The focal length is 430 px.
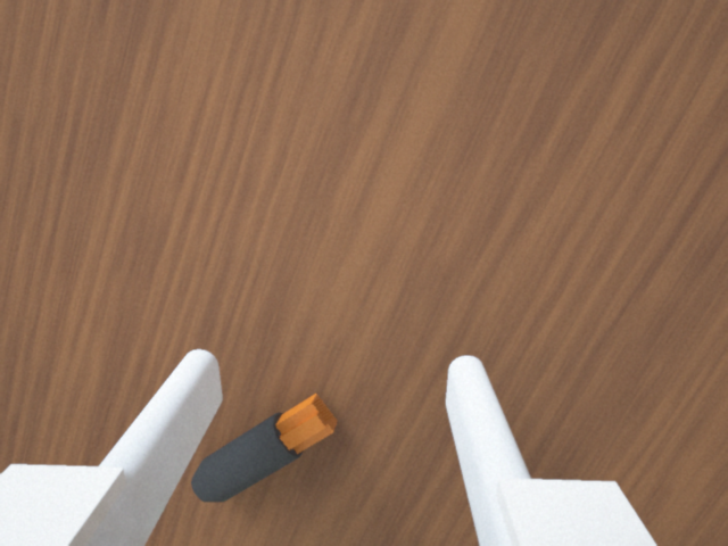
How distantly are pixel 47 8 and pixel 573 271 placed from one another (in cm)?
17.4

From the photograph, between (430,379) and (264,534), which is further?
(264,534)

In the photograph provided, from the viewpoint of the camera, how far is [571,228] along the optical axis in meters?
0.12

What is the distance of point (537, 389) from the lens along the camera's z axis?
13.3 cm

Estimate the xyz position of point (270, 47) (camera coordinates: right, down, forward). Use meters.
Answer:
(-0.027, -0.064, 0.123)

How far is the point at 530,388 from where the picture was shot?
0.13 metres

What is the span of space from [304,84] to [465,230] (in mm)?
63

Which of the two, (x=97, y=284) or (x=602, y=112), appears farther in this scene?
(x=97, y=284)

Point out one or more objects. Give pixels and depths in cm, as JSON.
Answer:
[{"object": "plug", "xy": [262, 451], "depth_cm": 13.5}]

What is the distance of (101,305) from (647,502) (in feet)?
0.62

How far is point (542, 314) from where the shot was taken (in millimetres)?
128

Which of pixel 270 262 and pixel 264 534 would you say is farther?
pixel 264 534

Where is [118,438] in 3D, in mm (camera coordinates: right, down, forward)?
(-90, 61, 159)

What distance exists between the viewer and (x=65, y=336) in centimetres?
15.3

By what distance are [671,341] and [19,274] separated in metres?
0.21

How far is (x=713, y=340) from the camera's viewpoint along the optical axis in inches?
4.83

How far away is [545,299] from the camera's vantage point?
0.13 meters

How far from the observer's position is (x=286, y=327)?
0.14m
